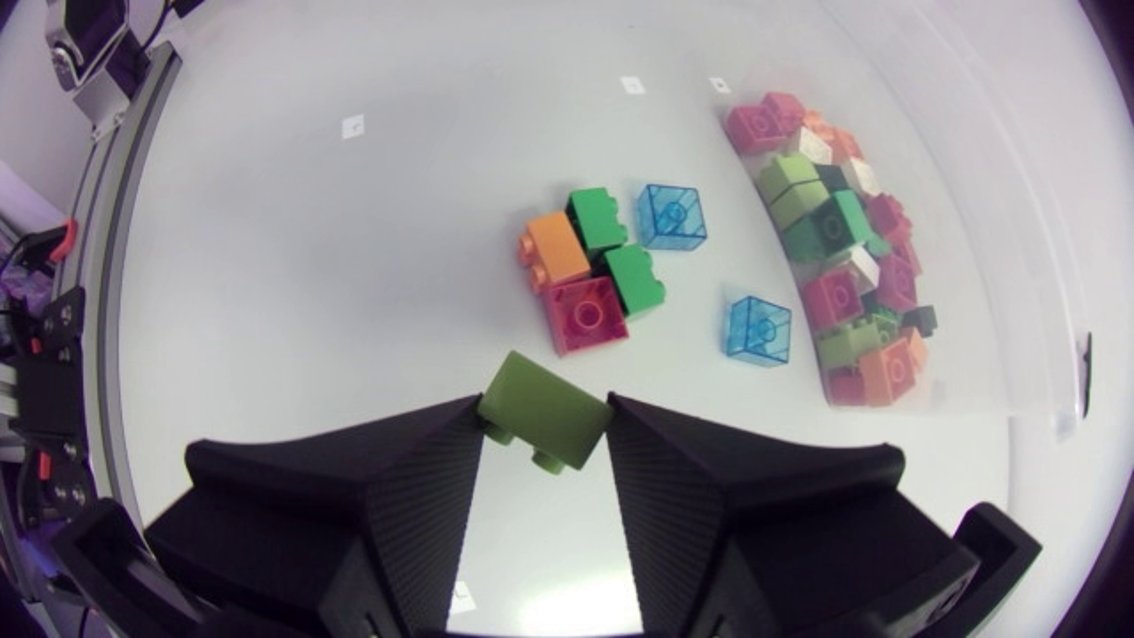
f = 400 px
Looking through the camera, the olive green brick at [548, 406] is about 3.9 inches away.
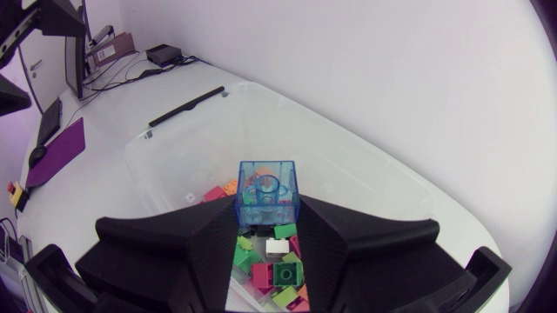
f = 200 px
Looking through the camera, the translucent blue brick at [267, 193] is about 4.0 inches away.
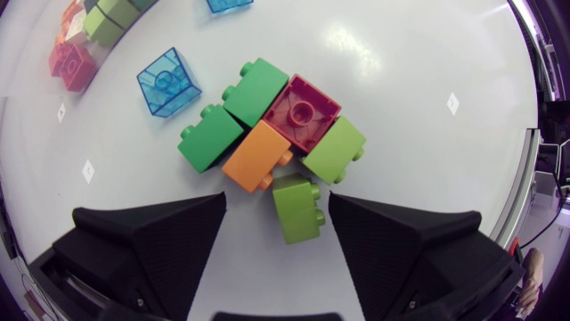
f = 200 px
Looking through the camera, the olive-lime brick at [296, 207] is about 3.8 inches away.
